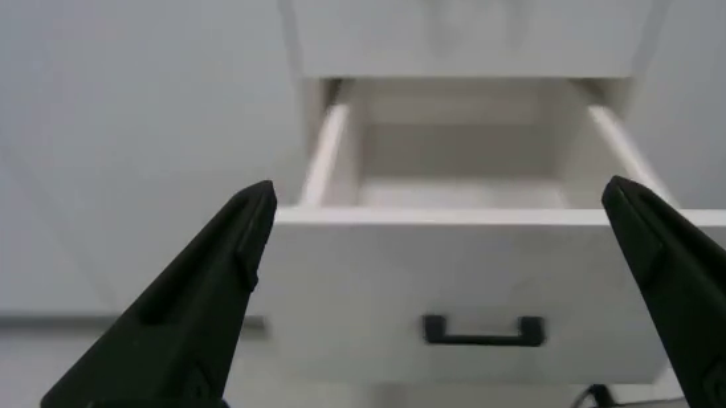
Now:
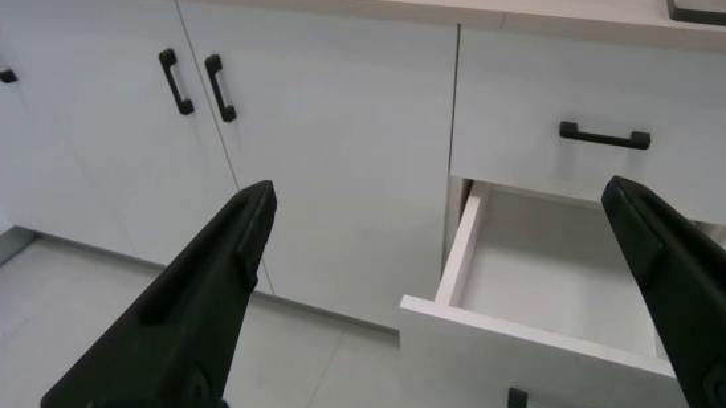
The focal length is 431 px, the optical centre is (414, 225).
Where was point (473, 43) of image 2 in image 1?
out of view
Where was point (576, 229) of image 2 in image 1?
[472, 147]
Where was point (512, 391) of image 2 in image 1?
[427, 320]
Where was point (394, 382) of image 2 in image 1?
[300, 383]
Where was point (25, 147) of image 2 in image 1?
out of view
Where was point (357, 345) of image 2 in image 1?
[246, 351]
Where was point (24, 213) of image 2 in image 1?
out of view
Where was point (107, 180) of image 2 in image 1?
out of view
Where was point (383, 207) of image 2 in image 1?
[226, 145]
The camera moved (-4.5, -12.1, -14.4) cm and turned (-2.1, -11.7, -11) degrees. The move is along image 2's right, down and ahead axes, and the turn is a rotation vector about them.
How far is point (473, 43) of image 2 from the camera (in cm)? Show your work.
In image 1: out of view, so can't triangulate
Depth by eye ≈ 49.5 cm
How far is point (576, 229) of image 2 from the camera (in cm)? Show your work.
In image 1: (472, 147)
Lens distortion: small
Corrected for the turn = (472, 147) rotated by (2.1, 11.7, 11) degrees = (582, 148)
Shift in y = 148 - 229 = -81 px
Pixels from centre = 148 - 225 = -77 px
Depth = (focal length · move down - pixels from centre · move ahead) / shift = (431 · (-12.1) - (-77) · (-14.4)) / (-81) = (-5215.1 - 1108.8) / (-81) = -6323.9 / (-81) = 78.1 cm
